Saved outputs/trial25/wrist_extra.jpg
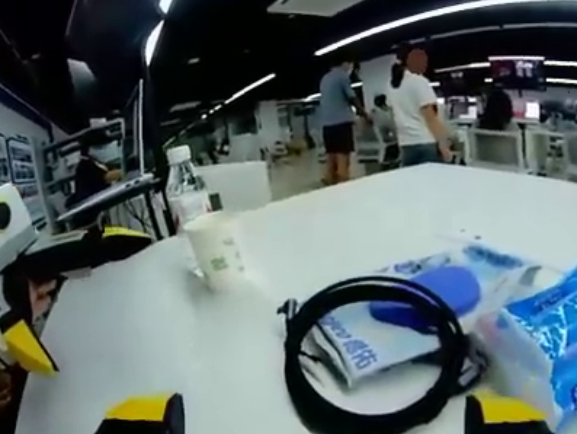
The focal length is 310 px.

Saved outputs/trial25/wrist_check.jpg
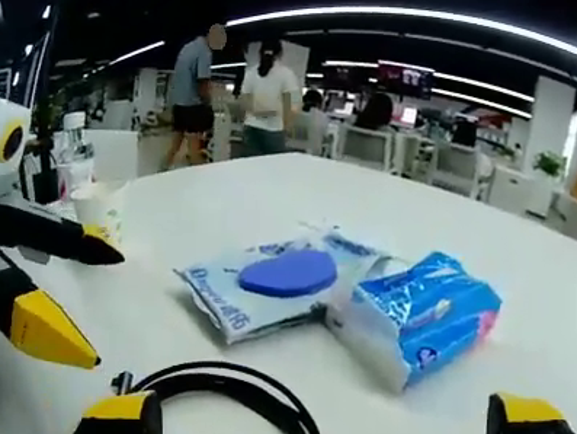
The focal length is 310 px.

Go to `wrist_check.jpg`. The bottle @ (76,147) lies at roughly 1 foot from the camera.
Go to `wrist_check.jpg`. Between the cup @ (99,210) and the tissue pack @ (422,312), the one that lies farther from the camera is the cup.
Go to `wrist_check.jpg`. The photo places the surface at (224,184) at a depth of 2 feet.
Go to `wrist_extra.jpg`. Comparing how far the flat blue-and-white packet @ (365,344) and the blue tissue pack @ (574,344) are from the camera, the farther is the flat blue-and-white packet.
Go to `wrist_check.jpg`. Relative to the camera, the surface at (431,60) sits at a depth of 14 feet.
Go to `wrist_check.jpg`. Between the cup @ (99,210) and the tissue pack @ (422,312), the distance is 1 foot.
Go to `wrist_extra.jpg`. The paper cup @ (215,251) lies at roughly 1 foot from the camera.
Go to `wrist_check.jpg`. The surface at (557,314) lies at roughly 1 foot from the camera.
